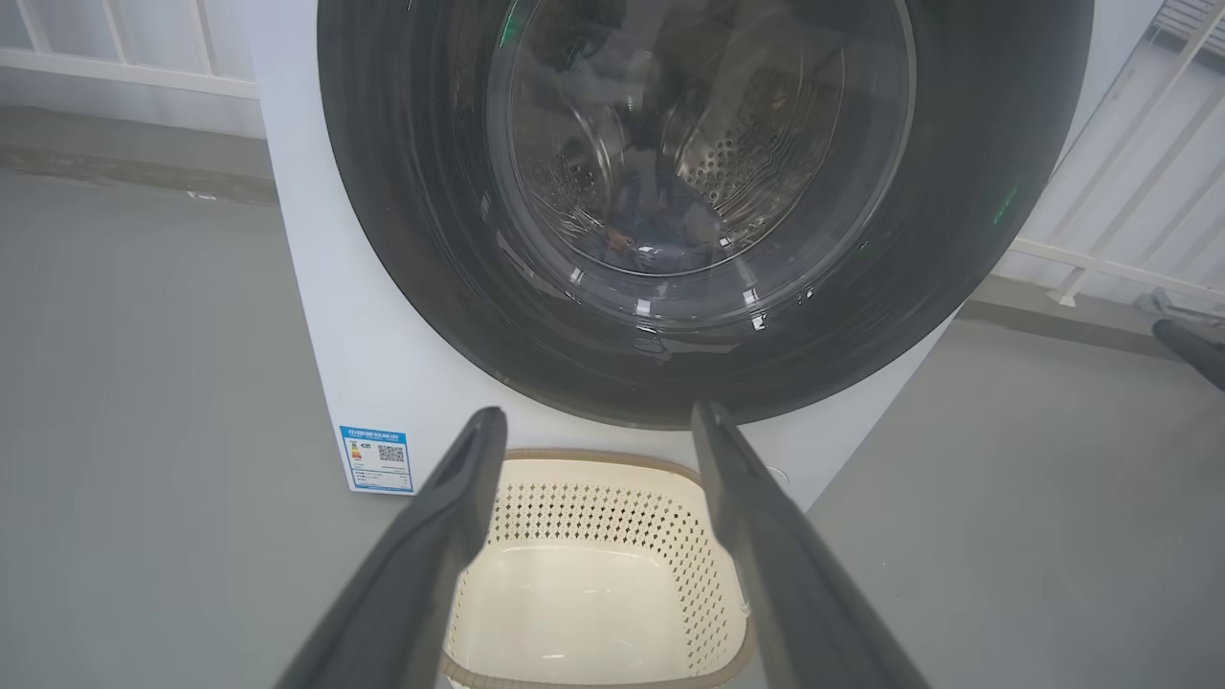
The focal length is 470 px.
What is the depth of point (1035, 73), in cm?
26.3
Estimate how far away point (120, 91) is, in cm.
86.4
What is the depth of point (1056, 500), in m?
0.773
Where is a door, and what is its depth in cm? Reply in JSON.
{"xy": [431, 238], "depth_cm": 33.2}
